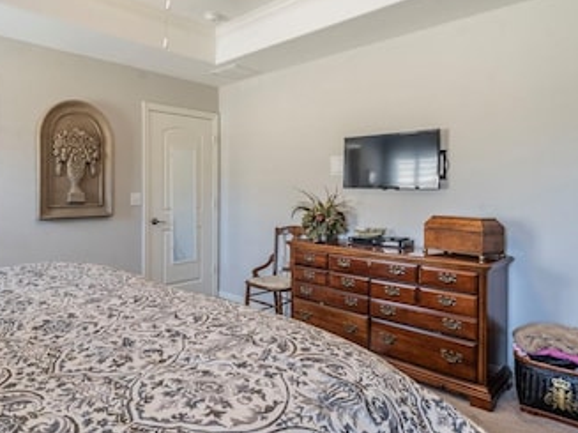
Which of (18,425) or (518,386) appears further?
(518,386)

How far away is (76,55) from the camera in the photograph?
11.4ft

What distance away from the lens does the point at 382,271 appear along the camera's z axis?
3.05 m

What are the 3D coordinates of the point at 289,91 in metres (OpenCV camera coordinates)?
(-0.05, -1.19, 4.22)

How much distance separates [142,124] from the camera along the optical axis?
4.01 metres

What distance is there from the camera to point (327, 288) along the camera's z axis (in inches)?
131

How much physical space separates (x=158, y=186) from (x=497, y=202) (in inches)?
112

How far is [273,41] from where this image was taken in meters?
3.54

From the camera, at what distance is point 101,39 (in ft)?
10.4

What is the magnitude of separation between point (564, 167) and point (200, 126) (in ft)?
10.2

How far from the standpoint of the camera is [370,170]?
359 centimetres

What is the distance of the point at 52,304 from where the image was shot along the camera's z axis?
1.48 meters

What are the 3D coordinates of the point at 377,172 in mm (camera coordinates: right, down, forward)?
(621, -340, 3551)

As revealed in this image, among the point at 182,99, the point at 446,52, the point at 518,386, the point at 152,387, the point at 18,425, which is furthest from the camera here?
the point at 182,99

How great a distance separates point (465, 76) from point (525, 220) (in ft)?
3.38

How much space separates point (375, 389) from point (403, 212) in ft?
8.67

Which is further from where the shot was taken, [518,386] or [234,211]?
[234,211]

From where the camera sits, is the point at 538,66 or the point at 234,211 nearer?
the point at 538,66

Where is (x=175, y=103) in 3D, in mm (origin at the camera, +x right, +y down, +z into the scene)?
(-1190, -1163, 4337)

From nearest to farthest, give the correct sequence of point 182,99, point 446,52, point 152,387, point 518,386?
point 152,387 → point 518,386 → point 446,52 → point 182,99

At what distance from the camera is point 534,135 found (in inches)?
121

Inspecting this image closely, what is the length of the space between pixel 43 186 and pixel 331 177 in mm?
2460

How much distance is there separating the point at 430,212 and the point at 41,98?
10.4 feet
